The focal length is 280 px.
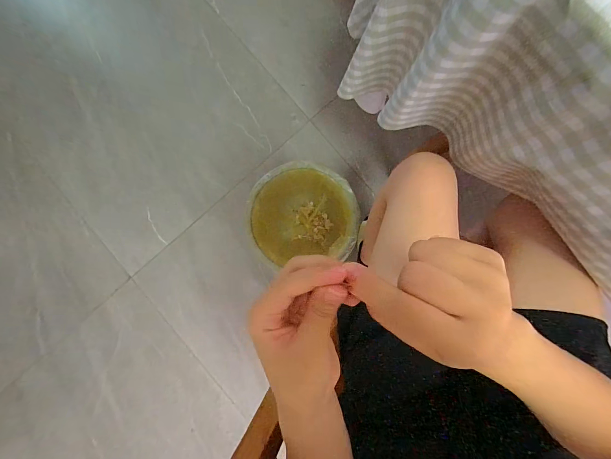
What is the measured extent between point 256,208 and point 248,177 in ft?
1.074

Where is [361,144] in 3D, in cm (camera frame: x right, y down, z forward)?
(18.3, -27.9, 91.4)

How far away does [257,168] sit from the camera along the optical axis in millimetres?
949

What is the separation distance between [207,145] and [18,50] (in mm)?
743

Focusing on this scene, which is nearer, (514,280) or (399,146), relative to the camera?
(514,280)

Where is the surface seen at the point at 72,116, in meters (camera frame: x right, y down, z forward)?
(-0.854, -0.414, 1.016)

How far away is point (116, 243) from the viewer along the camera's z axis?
3.254ft

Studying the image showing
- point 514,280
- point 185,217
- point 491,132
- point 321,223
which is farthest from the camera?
point 185,217

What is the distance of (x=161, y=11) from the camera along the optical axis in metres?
0.952

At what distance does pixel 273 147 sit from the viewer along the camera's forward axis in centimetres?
93.0

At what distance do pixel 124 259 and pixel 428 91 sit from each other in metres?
1.054

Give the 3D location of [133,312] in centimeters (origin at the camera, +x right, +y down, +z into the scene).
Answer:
(-60.6, 29.3, 97.6)

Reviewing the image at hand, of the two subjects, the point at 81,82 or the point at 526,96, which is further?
the point at 81,82

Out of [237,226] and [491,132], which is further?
[237,226]

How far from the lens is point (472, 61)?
0.287 m

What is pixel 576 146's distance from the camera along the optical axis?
0.810 ft

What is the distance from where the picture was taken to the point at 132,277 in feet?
3.162

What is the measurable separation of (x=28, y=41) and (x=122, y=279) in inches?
35.03

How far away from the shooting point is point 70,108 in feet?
3.319

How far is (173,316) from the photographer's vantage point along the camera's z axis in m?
0.968

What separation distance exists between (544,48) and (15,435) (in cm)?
177.3

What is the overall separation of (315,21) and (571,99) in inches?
33.24

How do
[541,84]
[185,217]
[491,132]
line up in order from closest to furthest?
[541,84]
[491,132]
[185,217]
